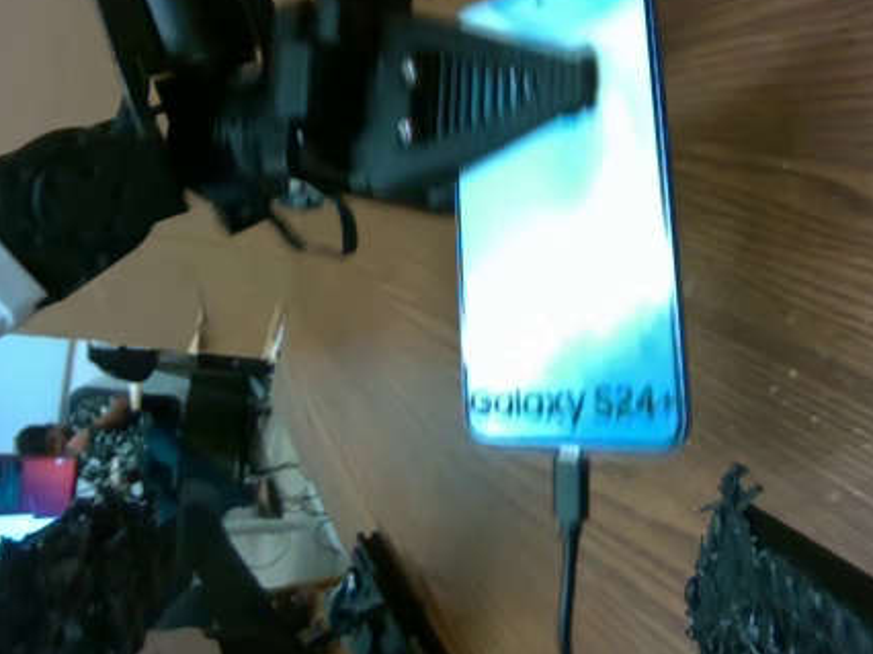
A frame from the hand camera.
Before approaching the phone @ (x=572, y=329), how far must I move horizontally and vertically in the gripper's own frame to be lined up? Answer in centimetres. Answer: Move the gripper 4.3 cm to the right and 2.7 cm down.
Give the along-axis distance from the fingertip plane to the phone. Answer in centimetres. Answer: Around 11.2 cm forward.
